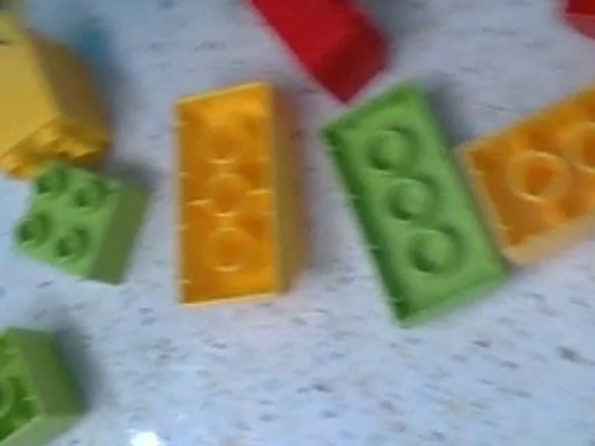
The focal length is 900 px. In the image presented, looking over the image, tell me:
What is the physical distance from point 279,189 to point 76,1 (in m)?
0.122

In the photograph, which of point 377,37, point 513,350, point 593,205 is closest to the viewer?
point 593,205

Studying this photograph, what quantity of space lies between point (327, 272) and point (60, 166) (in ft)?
0.306

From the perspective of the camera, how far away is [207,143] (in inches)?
10.50

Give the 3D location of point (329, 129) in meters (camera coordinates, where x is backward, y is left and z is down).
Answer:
(-0.263, -0.010, -0.027)

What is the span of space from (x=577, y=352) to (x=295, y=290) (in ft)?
0.274

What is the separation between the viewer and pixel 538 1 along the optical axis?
257 mm

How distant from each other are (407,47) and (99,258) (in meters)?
0.115

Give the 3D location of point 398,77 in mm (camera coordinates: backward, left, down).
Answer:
(-270, -31, -44)

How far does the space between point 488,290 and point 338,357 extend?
47 millimetres

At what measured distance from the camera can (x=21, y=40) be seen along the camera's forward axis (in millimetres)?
290

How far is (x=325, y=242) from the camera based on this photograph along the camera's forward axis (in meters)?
0.269

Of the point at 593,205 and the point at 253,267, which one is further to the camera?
the point at 253,267

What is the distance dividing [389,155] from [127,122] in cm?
9.8

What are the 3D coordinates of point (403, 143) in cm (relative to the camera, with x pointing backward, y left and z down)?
(-25.3, -3.0, -2.2)

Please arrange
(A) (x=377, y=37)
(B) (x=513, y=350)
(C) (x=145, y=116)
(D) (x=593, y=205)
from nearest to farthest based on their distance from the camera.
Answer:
(D) (x=593, y=205)
(B) (x=513, y=350)
(A) (x=377, y=37)
(C) (x=145, y=116)

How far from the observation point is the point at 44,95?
28.3 centimetres

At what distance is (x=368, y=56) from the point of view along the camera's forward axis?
10.23 inches

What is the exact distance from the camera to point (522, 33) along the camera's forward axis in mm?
258

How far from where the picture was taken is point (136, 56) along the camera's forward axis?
311 mm

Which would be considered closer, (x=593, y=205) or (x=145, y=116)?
(x=593, y=205)

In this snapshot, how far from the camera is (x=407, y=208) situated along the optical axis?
253mm

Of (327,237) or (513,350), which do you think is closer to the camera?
(513,350)
